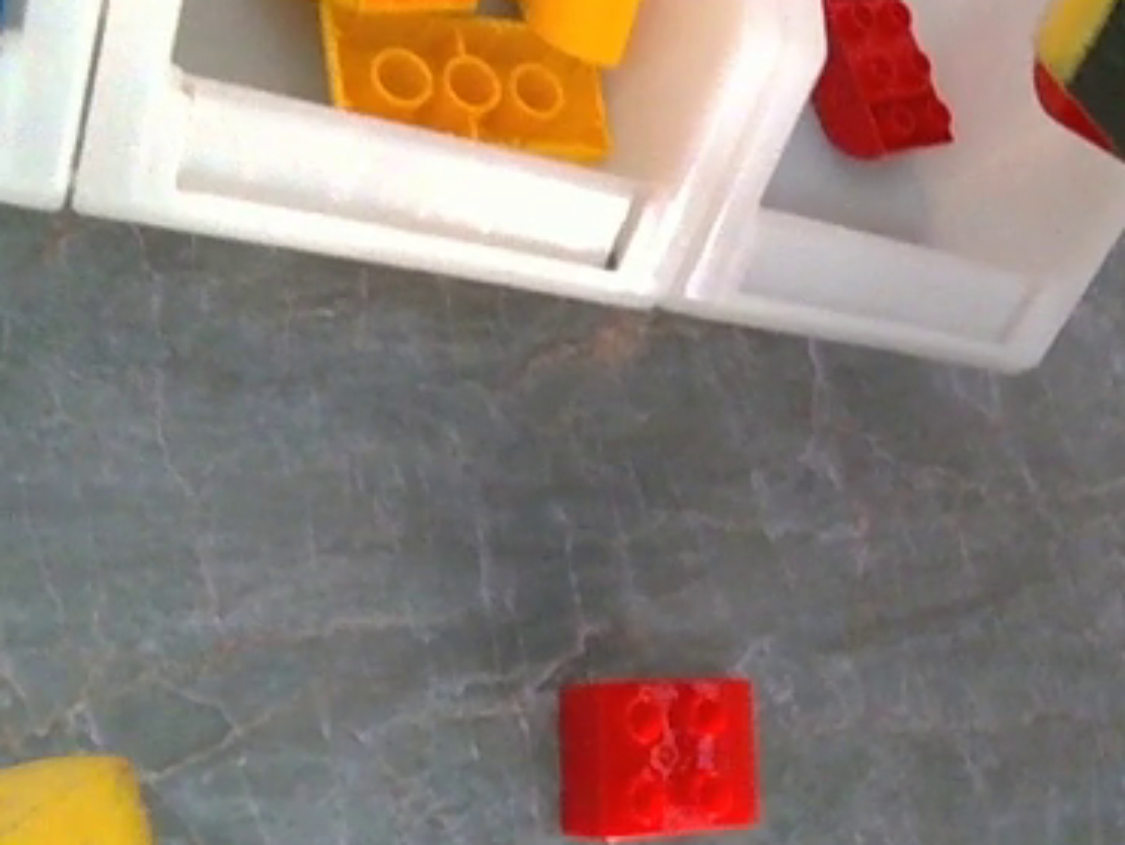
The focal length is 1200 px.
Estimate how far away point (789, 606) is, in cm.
30.4
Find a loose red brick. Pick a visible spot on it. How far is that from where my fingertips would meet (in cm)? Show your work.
Where the fingertips would meet: pixel (724, 813), depth ~ 9.4 cm
Loose red brick: pixel (658, 758), depth ~ 25.1 cm
Forward = object depth - fingertip depth = 25.1 - 9.4 = 15.7 cm
Right of the fingertips ~ -1.2 cm
Down from the fingertips ~ 4.7 cm
Straight-line distance = sqrt(forward**2 + right**2 + down**2) = sqrt(15.7**2 + (-1.2)**2 + 4.7**2) = 16.4 cm
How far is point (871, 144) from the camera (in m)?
0.341
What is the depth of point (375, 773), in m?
0.238
